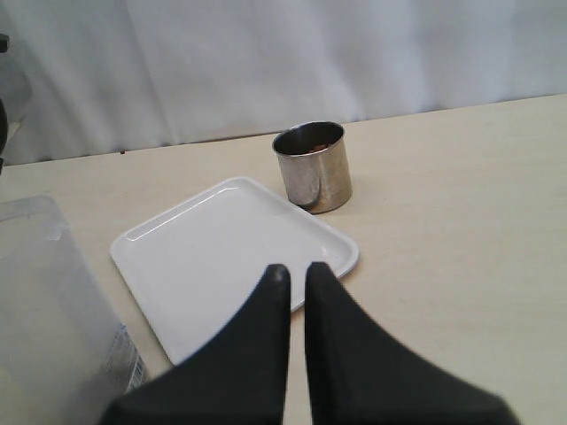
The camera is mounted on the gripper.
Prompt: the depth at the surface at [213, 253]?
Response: 47.5 cm

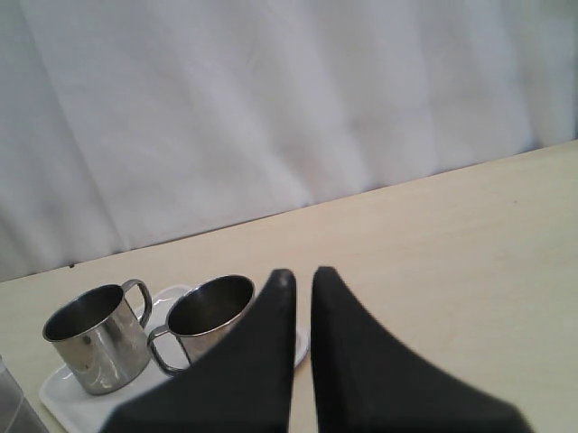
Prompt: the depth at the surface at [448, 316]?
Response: 41.5 cm

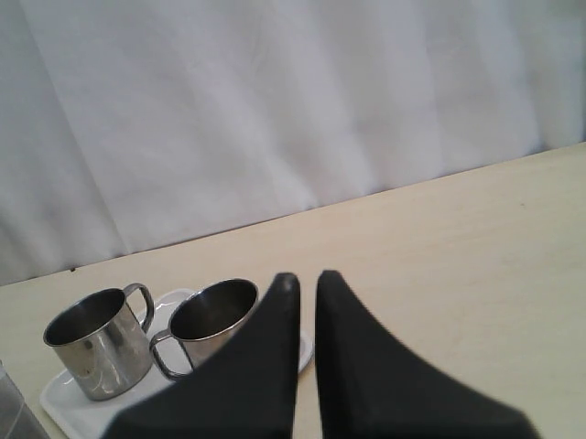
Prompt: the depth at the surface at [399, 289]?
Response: 47.8 cm

